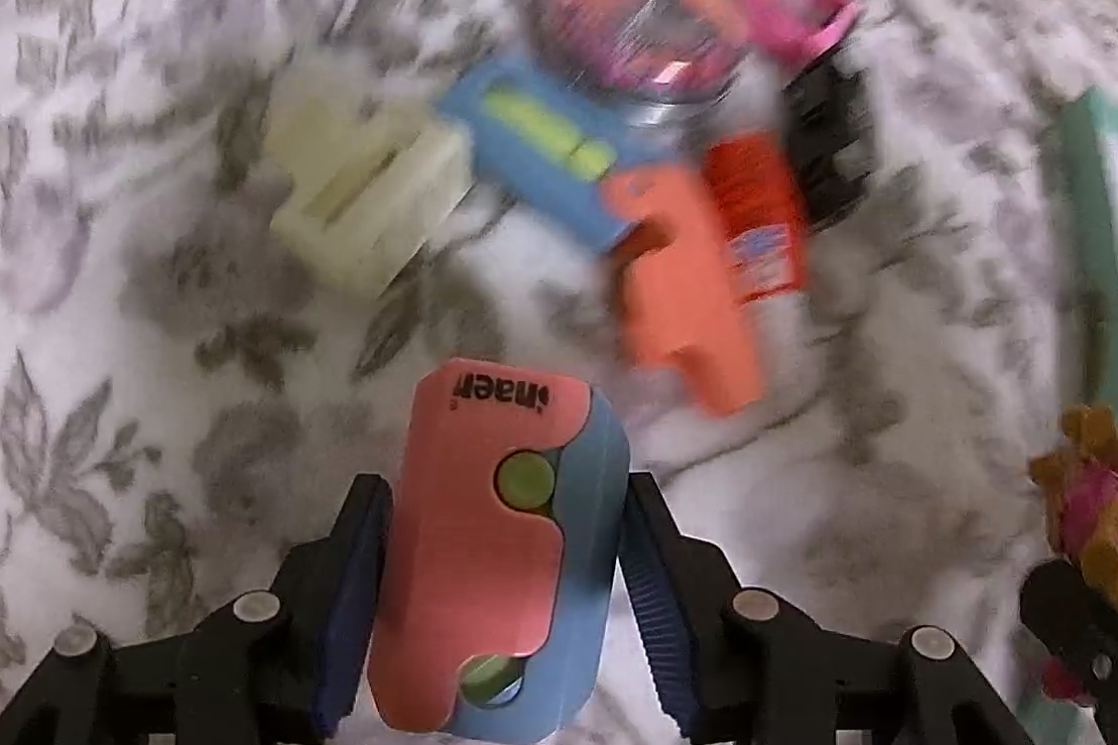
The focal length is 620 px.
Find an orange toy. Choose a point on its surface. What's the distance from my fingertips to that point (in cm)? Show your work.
Where the fingertips would meet: at (496, 494), depth ~ 13.1 cm
Orange toy: at (676, 287), depth ~ 15.5 cm
Ahead = object depth - fingertip depth = 15.5 - 13.1 = 2.4 cm
Right of the fingertips ~ 4.6 cm
Down from the fingertips ~ -4.6 cm
Straight-line distance = sqrt(ahead**2 + right**2 + down**2) = sqrt(2.4**2 + 4.6**2 + (-4.6)**2) = 6.9 cm
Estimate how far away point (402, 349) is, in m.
0.17
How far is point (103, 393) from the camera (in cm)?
16.8
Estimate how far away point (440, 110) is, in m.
0.18
